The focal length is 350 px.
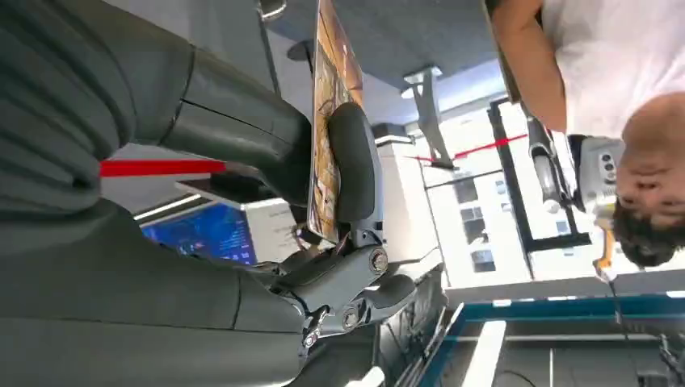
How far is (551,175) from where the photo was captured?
1.742 meters
